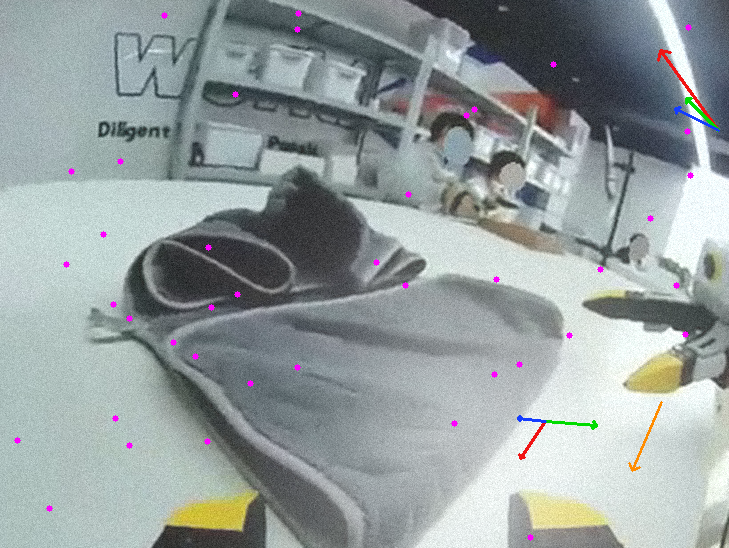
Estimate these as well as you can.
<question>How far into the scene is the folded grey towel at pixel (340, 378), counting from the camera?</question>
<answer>~18.8 centimetres.</answer>
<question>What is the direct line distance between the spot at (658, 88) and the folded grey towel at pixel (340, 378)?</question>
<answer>~473.5 centimetres.</answer>
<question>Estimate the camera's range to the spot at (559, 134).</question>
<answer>~434.5 centimetres.</answer>
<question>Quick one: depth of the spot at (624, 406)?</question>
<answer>~25.4 centimetres.</answer>
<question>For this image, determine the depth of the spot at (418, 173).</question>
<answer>~177.2 centimetres.</answer>
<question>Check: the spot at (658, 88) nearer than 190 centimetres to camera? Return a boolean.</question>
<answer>False</answer>
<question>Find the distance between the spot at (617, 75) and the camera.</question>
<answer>~306.5 centimetres.</answer>
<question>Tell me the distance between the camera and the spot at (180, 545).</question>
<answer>~6.5 centimetres.</answer>
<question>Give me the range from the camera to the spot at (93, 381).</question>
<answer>~15.4 centimetres.</answer>
